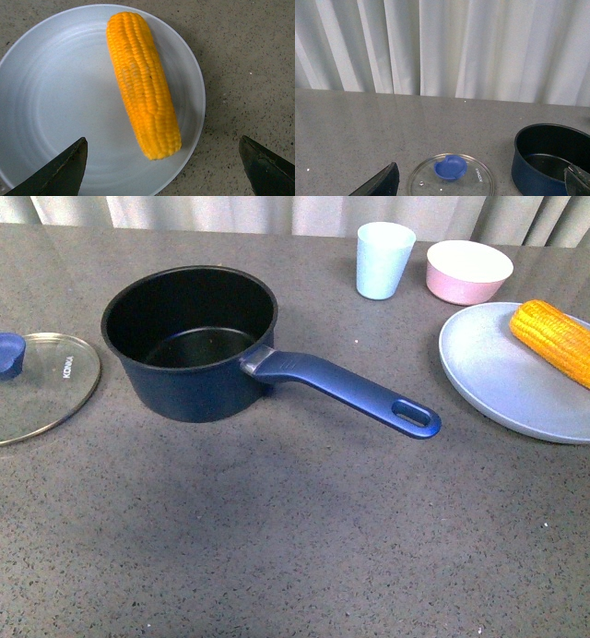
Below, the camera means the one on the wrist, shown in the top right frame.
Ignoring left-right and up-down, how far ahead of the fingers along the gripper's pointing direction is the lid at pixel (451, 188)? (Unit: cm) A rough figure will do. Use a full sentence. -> Depth-wise, along the approach, the lid at pixel (451, 188) lies in front of the fingers by 21 centimetres.
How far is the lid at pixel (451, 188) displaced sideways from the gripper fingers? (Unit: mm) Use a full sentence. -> With respect to the gripper tips, the lateral displacement of the lid at pixel (451, 188) is 26 millimetres left.
